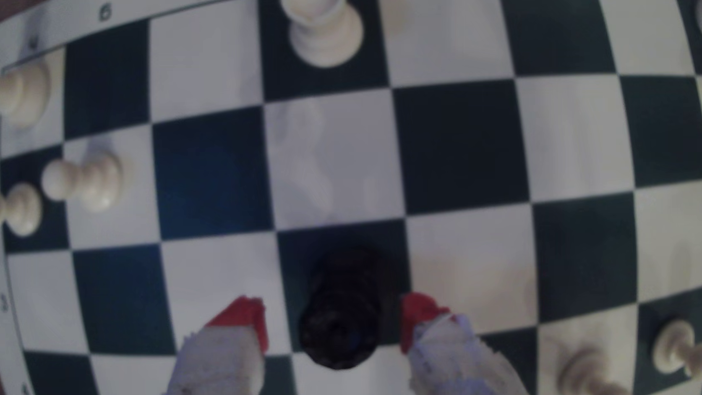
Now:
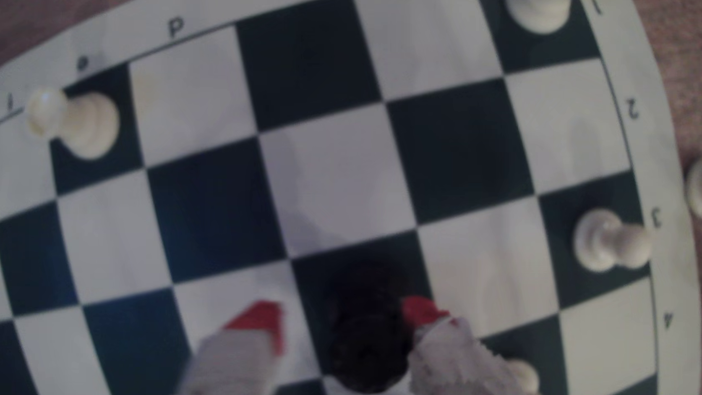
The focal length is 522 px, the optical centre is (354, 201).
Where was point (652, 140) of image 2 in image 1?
out of view
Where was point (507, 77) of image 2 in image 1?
[697, 77]
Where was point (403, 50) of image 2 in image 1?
[631, 34]
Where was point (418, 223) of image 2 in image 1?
[638, 184]
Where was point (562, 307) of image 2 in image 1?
out of view
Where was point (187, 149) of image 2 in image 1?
[443, 75]
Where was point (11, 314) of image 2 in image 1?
[159, 234]
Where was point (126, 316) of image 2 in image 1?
[340, 244]
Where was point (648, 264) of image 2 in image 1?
out of view
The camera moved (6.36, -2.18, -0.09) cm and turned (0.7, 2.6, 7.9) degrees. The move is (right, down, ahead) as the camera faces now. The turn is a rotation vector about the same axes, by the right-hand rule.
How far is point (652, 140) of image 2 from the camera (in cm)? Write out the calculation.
In image 1: out of view, so can't triangulate
Estimated depth ≈ 14.6 cm
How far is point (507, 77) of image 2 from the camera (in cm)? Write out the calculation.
In image 1: (697, 77)
Lens distortion: too large to triangulate
Estimated depth ≈ 14.6 cm
